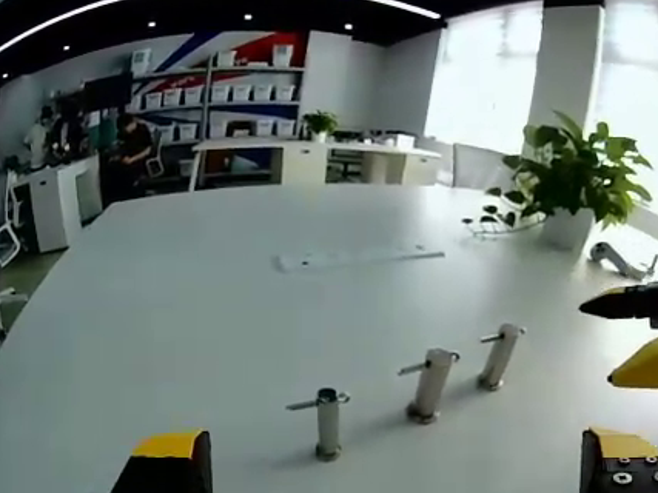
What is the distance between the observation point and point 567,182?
24.28 inches

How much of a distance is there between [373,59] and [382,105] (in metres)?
0.906

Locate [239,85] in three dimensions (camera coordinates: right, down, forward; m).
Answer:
(-1.446, -2.473, 4.470)

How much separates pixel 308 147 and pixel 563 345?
2775 millimetres

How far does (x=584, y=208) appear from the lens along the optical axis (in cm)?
63.0

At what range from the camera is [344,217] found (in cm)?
73.4

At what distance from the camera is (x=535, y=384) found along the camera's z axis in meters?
0.260

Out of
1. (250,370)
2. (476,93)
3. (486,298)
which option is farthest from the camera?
(476,93)

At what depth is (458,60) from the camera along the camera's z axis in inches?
138.28

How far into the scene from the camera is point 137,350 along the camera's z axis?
29.2 cm

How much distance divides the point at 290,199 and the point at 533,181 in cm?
64.5

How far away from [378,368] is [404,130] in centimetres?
492.9

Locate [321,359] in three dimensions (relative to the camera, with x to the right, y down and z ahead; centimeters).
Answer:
(-0.9, 10.7, 30.0)

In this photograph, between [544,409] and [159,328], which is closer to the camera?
[544,409]

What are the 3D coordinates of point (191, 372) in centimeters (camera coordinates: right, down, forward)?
(-13.3, 11.1, 27.2)

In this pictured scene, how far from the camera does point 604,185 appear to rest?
22.35 inches

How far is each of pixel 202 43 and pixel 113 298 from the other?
18.439 feet

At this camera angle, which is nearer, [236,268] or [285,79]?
[236,268]

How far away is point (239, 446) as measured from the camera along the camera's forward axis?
20.3 cm

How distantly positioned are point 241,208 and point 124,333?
19.59 inches

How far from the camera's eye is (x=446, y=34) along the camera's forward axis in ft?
12.120

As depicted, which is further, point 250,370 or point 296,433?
point 250,370

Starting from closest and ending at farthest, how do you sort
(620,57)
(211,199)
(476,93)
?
(211,199) → (620,57) → (476,93)
